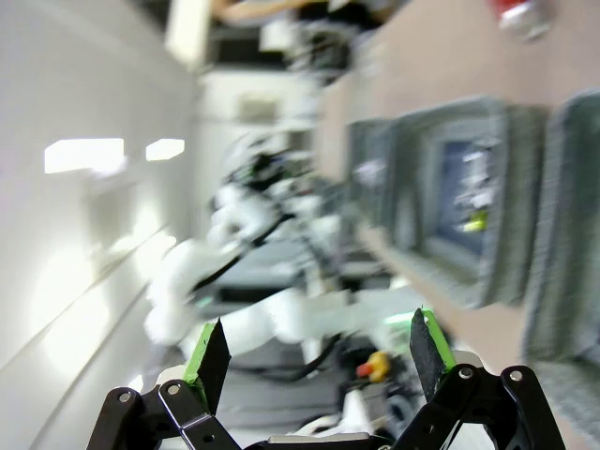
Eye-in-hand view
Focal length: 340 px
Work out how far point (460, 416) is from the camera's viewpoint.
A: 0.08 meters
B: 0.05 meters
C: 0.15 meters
A

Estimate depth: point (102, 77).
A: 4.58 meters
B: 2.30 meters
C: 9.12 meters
B

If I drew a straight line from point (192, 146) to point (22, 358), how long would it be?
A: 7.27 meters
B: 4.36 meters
B

